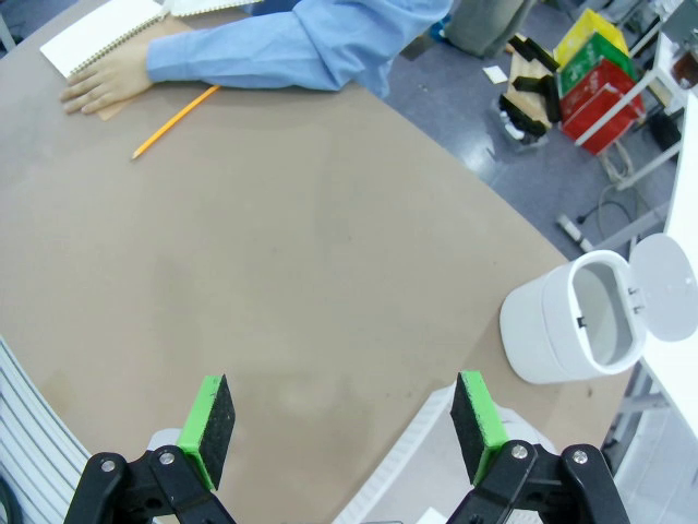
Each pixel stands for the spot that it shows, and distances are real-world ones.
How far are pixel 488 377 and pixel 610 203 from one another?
192.5cm

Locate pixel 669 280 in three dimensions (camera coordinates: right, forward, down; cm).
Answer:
(32.5, 31.0, 0.7)

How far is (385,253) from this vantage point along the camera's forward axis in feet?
1.555

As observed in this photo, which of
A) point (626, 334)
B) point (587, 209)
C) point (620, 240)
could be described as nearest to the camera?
point (626, 334)

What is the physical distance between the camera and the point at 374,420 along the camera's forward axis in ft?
1.356

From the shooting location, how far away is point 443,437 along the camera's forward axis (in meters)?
0.422

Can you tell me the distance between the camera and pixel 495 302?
1.590 ft

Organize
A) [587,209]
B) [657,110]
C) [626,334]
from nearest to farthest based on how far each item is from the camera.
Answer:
[626,334]
[587,209]
[657,110]

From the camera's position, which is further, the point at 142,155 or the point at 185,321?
the point at 142,155

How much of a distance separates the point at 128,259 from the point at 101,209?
80 mm

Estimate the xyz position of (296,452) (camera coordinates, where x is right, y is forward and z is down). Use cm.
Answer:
(-5.6, 38.7, 18.9)

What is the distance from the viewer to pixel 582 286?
0.441 metres

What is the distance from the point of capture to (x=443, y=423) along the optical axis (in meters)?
0.427

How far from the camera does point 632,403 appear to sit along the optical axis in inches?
29.47

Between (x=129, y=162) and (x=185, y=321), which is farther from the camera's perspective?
(x=129, y=162)

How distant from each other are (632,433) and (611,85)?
1.662 metres

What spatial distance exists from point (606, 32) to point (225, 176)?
256.4cm

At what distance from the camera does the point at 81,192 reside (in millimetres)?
418

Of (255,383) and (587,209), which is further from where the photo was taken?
(587,209)

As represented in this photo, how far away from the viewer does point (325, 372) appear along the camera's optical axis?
1.374 ft

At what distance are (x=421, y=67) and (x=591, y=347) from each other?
1.767 metres

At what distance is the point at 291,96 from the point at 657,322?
1.800 ft

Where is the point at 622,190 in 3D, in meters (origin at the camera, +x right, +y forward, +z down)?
(1.579, 1.879, -0.478)
